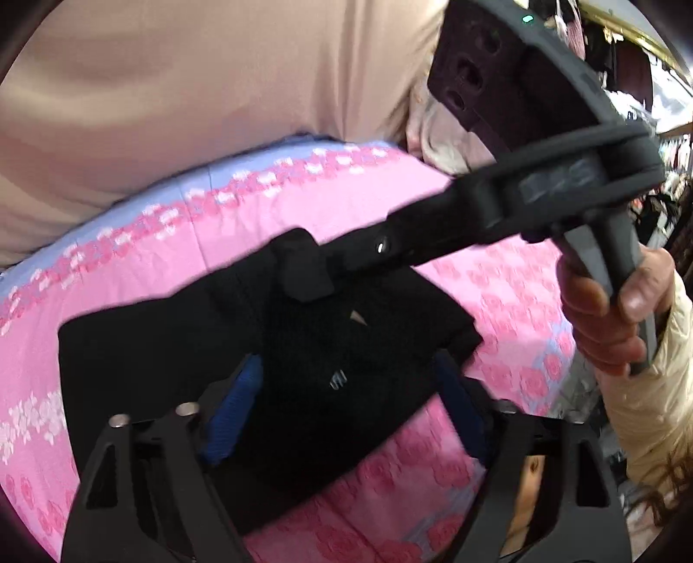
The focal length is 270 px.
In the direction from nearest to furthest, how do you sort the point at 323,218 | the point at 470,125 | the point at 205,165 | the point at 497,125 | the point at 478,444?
the point at 478,444, the point at 497,125, the point at 470,125, the point at 323,218, the point at 205,165

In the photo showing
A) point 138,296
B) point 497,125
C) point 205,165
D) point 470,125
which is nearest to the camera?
point 497,125

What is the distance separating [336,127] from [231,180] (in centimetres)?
30.3

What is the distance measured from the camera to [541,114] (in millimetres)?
68

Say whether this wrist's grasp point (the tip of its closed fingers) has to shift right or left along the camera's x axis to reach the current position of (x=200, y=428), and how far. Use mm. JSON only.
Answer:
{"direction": "left", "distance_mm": 44}

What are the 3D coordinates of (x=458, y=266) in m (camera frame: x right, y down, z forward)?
(0.147, -0.021, 0.322)

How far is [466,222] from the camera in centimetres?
5.2

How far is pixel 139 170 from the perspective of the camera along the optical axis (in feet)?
1.190

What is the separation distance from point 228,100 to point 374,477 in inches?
22.27

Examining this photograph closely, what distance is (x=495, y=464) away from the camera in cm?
4.7

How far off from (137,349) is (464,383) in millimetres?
248

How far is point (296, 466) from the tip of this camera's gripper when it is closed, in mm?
88

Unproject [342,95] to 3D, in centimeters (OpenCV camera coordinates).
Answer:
(-0.4, -44.3, 52.2)

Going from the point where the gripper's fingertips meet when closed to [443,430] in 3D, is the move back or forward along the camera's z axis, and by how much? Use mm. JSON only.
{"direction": "forward", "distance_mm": 43}

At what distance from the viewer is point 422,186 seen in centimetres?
50.8

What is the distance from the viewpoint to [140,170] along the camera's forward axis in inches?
14.31

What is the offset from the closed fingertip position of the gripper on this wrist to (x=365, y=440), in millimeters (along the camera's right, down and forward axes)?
(15, 72, 27)

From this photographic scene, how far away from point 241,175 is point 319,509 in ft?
1.797

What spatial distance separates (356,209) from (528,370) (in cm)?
33.0

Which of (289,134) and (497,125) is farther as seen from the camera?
(289,134)

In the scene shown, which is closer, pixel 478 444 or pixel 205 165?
pixel 478 444

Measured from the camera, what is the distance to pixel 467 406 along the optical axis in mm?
77

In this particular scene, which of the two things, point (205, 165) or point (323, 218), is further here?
point (205, 165)

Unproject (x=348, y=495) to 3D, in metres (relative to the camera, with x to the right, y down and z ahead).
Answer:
(0.002, 0.140, 0.135)

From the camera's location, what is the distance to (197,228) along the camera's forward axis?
348mm

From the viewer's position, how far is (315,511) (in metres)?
0.125

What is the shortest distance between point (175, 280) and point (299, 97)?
457 mm
